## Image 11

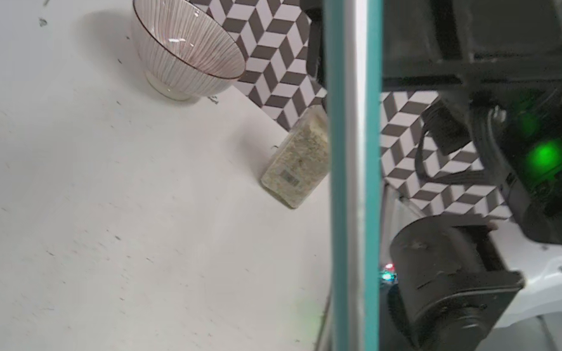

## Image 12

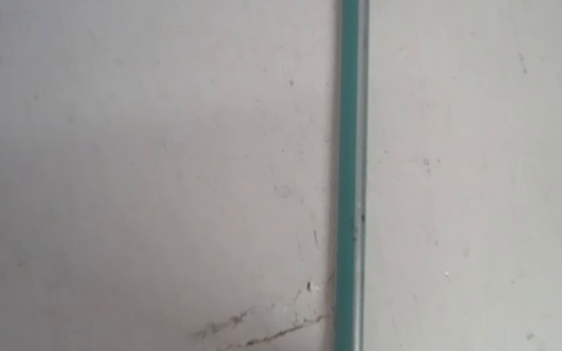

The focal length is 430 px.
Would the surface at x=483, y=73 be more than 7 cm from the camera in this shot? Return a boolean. True
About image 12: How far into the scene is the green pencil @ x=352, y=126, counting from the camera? Around 10.8 cm.
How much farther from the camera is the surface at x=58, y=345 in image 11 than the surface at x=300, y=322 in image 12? 14.0 cm.
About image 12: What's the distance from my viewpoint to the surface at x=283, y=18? Around 10.9 cm.
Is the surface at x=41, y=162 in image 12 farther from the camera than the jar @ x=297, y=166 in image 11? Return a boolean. False
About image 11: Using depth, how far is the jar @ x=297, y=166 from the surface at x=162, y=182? Around 13.4 cm.
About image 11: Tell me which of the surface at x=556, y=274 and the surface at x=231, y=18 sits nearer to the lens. The surface at x=556, y=274.
